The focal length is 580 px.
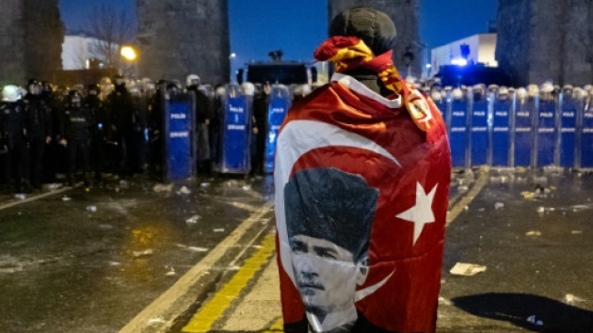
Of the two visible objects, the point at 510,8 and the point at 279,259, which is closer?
the point at 279,259

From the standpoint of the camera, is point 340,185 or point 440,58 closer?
point 340,185

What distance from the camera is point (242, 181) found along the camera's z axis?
39.1 ft

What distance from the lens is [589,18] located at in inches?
749

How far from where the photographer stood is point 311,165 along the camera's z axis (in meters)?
2.10

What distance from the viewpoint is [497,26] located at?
74.7 ft

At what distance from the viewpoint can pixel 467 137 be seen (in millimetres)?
13159

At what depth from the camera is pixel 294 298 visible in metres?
2.18

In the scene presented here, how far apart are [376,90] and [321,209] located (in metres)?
0.49

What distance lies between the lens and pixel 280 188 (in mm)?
2164

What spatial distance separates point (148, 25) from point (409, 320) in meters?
18.7

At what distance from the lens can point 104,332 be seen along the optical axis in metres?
4.19

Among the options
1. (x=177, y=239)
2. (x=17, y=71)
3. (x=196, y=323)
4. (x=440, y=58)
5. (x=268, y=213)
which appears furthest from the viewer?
(x=440, y=58)

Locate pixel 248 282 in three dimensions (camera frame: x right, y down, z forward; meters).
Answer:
(-0.44, 1.07, 5.36)

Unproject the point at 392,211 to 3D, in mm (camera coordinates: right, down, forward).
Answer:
(346, 162, 2092)

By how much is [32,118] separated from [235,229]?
18.2ft

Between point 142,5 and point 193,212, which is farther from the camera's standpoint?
point 142,5

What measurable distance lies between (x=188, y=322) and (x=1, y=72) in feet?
57.8

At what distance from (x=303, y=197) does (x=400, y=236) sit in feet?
1.26

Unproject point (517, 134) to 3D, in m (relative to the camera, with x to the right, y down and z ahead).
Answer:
(5.00, -0.71, 13.04)

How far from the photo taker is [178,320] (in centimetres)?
442

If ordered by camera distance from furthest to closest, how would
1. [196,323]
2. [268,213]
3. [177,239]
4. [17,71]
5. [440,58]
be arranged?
[440,58]
[17,71]
[268,213]
[177,239]
[196,323]

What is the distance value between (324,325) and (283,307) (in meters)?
0.20
